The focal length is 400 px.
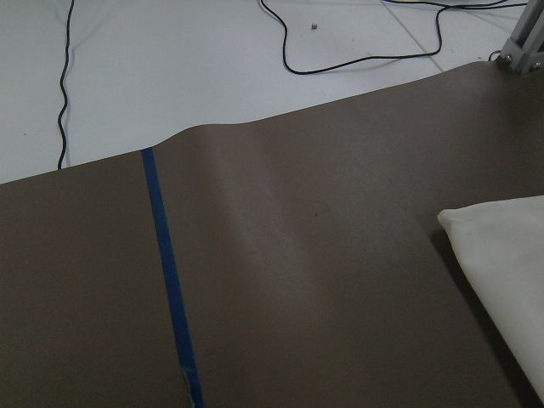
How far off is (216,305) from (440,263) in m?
0.166

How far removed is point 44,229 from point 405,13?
2.041 feet

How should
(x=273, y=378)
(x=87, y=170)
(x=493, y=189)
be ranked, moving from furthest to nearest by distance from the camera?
(x=87, y=170), (x=493, y=189), (x=273, y=378)

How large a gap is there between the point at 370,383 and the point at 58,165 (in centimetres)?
43.9

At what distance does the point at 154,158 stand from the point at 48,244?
11.0cm

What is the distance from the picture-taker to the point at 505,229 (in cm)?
30.1

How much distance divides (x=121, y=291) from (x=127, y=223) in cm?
5.7

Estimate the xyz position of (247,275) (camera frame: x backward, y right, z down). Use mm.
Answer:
(-289, -18, 51)

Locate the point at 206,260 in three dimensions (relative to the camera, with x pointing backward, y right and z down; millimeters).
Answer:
(-297, -49, 41)

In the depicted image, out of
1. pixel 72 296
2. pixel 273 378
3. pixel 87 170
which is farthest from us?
pixel 87 170

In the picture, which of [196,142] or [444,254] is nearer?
[444,254]

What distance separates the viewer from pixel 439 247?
11.73 inches

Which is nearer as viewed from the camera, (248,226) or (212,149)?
(248,226)

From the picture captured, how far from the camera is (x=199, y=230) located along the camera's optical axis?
31.1 cm

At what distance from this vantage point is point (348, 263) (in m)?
0.292

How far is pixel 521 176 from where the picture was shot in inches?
13.07

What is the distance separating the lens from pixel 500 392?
0.789ft

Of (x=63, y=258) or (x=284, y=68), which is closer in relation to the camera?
(x=63, y=258)

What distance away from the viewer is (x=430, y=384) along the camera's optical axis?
0.245 metres

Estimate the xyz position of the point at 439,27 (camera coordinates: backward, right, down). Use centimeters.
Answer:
(-62.7, 26.6, -28.4)

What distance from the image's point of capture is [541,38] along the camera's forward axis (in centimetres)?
36.3

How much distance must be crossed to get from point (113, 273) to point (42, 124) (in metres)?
0.346

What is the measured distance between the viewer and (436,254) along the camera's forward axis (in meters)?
0.295
